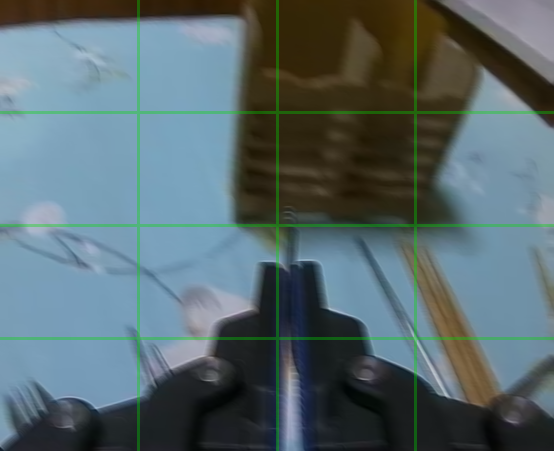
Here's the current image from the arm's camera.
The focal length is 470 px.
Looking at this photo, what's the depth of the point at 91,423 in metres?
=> 0.070 m.
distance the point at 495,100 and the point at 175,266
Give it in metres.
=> 0.445 m.
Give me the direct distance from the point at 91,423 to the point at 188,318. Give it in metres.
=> 0.209 m.
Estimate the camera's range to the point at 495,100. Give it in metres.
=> 0.532 m.
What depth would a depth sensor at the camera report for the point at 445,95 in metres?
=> 0.279 m.
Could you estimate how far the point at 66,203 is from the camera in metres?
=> 0.318 m.
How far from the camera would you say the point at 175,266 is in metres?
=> 0.300 m.
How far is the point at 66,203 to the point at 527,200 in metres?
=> 0.393 m.
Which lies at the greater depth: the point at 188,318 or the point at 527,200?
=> The point at 527,200.
